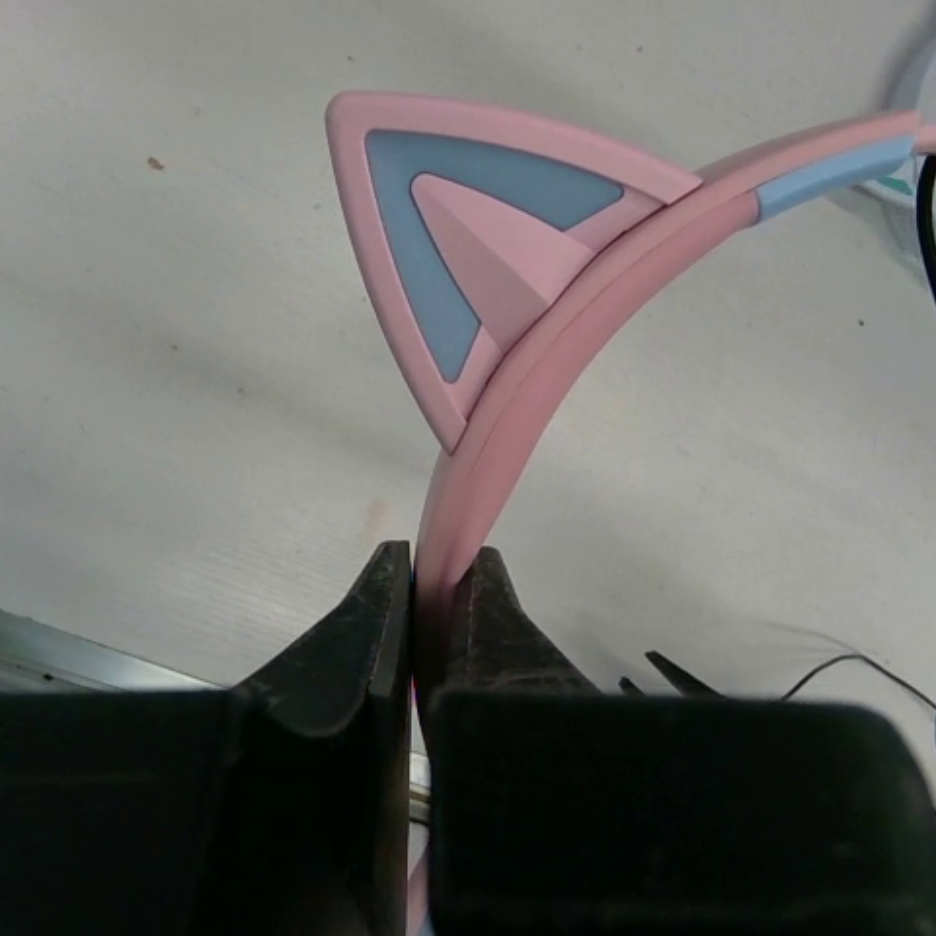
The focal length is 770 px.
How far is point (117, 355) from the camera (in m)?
0.338
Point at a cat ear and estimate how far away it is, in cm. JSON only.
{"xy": [480, 205], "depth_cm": 10.4}
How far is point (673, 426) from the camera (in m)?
0.429
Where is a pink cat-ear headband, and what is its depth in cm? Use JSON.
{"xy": [511, 233], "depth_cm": 10.5}
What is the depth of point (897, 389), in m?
0.474
